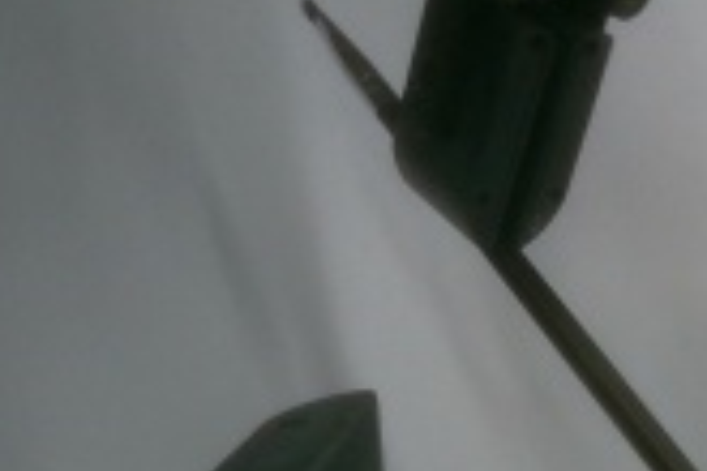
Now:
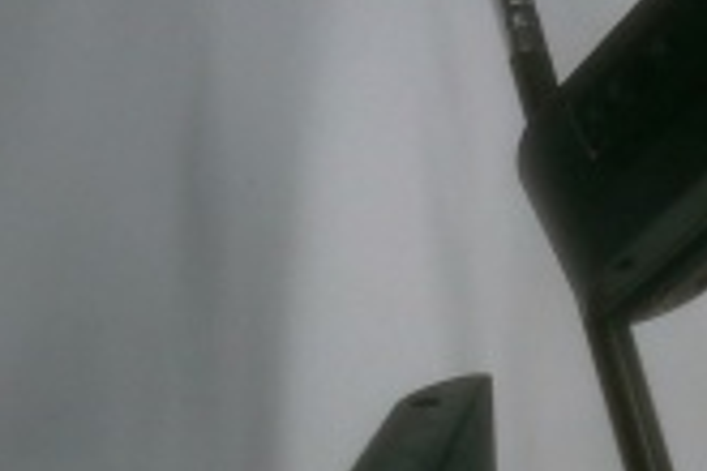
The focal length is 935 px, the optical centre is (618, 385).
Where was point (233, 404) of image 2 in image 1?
out of view
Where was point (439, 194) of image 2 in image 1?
[374, 264]
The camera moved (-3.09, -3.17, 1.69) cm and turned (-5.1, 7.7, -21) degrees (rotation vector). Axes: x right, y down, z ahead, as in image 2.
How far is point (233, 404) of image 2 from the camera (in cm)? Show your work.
Same point in image 1: out of view, so can't triangulate
Estimated depth ≈ 14.6 cm
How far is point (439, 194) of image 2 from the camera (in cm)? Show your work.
Same point in image 1: (374, 264)
Lens distortion: small
Without the rotation = (374, 264) rotated by (5.1, -7.7, 21) degrees = (311, 64)
Parallax in y = 64 - 194 = -130 px
Pixels from centre = 64 - 385 = -321 px
Depth = (focal length × move down - pixels from centre × move ahead) / parallax = (935 × (-3.17) - (-321) × 1.69) / (-130) = (-2963.95 - (-542.49)) / (-130) = -2421.46 / (-130) = 18.6 cm
